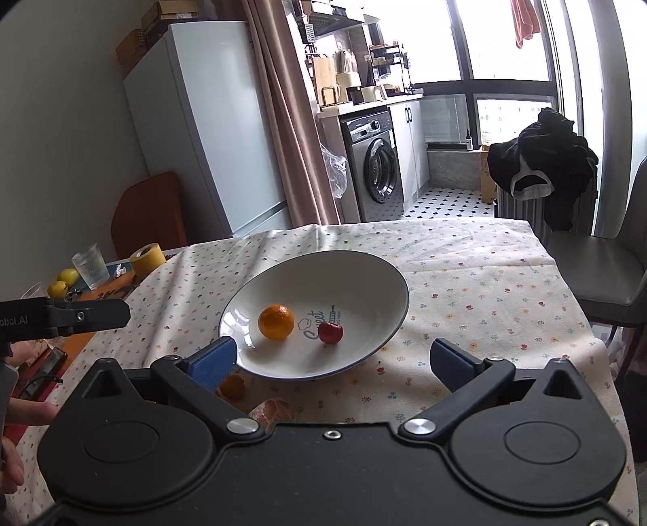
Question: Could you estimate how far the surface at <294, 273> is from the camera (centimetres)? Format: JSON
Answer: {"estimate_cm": 39.5}

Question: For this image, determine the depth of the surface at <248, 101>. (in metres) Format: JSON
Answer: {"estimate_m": 1.051}

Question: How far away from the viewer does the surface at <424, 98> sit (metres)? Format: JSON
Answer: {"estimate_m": 2.405}

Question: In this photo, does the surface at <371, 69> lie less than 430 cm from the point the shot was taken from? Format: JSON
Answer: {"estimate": true}

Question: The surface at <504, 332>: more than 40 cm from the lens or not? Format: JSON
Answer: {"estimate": false}

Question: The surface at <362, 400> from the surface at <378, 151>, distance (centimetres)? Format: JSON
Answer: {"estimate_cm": 183.8}

